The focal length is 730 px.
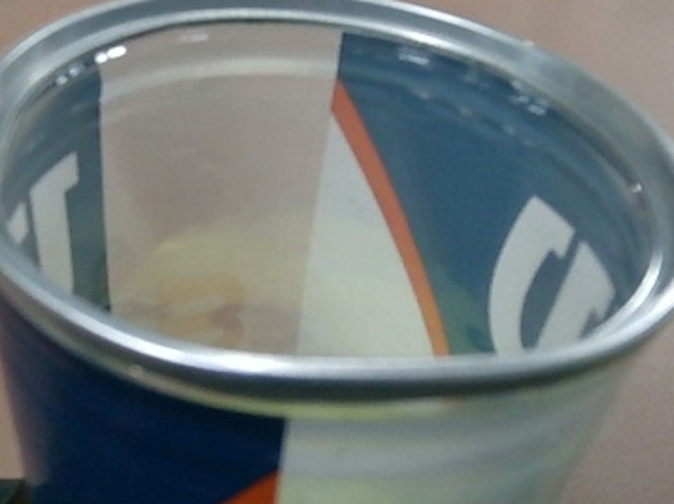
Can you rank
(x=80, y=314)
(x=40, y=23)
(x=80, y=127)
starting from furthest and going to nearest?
(x=40, y=23) → (x=80, y=127) → (x=80, y=314)

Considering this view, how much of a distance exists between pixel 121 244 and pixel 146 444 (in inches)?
2.81

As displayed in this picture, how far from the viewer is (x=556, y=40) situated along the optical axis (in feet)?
2.068

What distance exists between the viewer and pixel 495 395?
80 millimetres

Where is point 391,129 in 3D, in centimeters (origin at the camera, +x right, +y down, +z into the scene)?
(1.1, -2.5, 15.1)

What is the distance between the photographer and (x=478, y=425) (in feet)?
0.266

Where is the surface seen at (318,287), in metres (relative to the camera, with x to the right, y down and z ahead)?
(-0.005, 0.008, 0.170)

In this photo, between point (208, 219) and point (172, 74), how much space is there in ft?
0.106

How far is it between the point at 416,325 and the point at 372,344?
12mm

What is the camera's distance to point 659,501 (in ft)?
0.993

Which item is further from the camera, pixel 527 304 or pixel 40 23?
pixel 40 23

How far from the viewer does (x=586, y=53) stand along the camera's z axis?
62.1 centimetres

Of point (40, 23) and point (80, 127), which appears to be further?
point (40, 23)

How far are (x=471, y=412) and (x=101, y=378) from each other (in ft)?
0.132

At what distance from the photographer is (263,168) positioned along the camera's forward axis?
0.156 m

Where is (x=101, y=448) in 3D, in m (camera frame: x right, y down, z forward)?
(-0.028, 0.023, 0.085)

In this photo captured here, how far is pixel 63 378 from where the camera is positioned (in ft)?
0.269

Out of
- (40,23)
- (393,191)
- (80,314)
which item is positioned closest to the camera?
(80,314)

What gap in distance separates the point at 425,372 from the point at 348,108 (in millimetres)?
87

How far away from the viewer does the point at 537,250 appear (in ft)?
0.460

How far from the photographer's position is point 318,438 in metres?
0.077

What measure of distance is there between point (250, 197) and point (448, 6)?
539 mm
